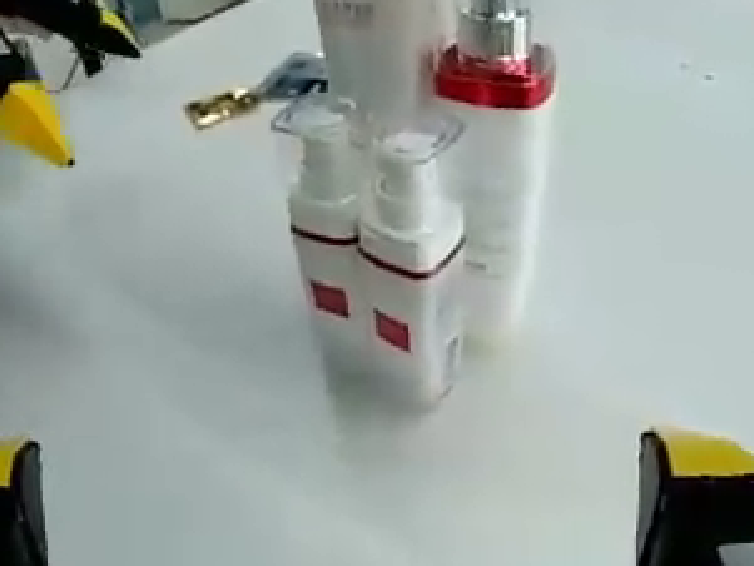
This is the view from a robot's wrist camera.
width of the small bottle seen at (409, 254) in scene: 3.2 cm
